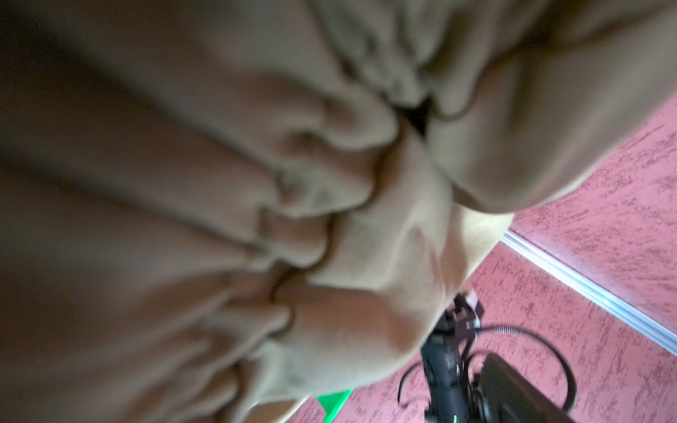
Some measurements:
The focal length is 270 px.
Q: Can you tell how far the point at x=545, y=354 is from the camera? Tell me briefly.
A: 73.0 centimetres or so.
Q: How far is the point at x=589, y=194 from me, looking through this camera? Tell me briefly.
A: About 50.2 centimetres from the camera.
Q: From where this photo was taken, how far away is the point at x=523, y=346? Tell me briefly.
A: About 74.1 centimetres from the camera.
Q: Estimate how far from the lens the point at x=578, y=249 is. Tell me briefly.
A: 65.3 centimetres.
Q: Roughly how far is the point at x=589, y=194 from the point at x=545, y=354 in the actual scene? Tell me briefly.
A: About 48.4 centimetres apart.
Q: The point at x=458, y=418 or the point at x=650, y=218: which one is farther away from the camera? Answer in a sentence.
A: The point at x=650, y=218 is more distant.
Q: does the point at x=600, y=287 sit further than 30 centimetres away from the lens
A: yes
Q: How far is the point at x=458, y=418 to the point at x=650, y=218? Tell me briefly.
A: Somewhere around 48.1 centimetres.
